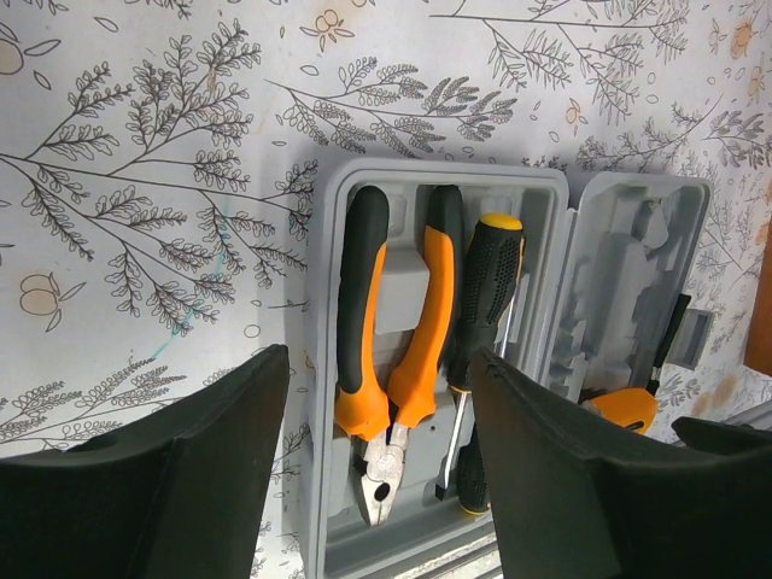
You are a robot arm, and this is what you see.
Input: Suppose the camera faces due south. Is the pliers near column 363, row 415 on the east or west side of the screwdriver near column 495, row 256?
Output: East.
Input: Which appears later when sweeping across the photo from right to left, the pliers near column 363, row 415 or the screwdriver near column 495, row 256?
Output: The pliers.
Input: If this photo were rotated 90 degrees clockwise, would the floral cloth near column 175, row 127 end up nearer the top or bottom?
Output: Top.
